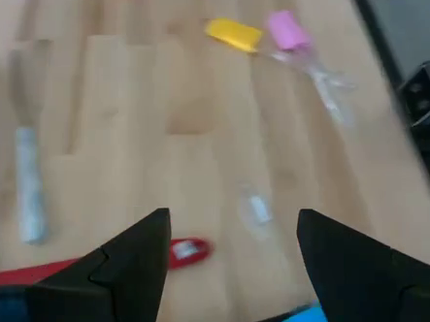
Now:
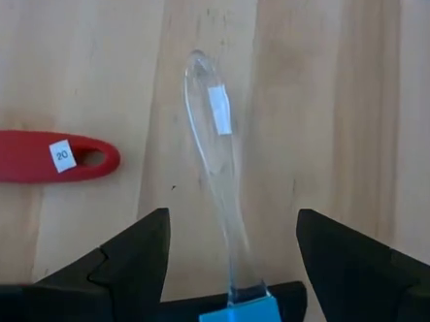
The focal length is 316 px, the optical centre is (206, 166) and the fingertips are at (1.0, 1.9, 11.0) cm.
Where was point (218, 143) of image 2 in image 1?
[261, 227]
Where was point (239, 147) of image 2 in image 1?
[273, 228]
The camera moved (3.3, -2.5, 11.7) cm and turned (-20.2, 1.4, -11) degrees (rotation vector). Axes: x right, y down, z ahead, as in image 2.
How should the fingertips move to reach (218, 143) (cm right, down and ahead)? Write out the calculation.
Same point in image 1: (261, 227)
Lens distortion: small
With the camera's turn undone = (261, 227) rotated by (20.2, -1.4, 11) degrees = (251, 124)
Shift in x = 251 - 218 = 33 px
Pixels from centre = 251 - 206 = 45 px
Depth = (focal length · move right - pixels from centre · move ahead) / shift = (316 · 3.3 - 45 · 11.7) / 33 = (1042.8 - 526.5) / 33 = 516.3 / 33 = 15.6 cm
Right of the camera = (x - centre x) · depth / focal length = (218 - 206) · 15.6 / 316 = 0.6 cm
Down from the camera = (y - centre y) · depth / focal length = (143 - 166) · 15.6 / 316 = -1.1 cm
Offset = (right, down, depth) - fingertips = (0.6, -1.1, 15.6) - (1.0, 1.9, 11.0) = (-0.4, -3.0, 4.6) cm
Between the fingers? no
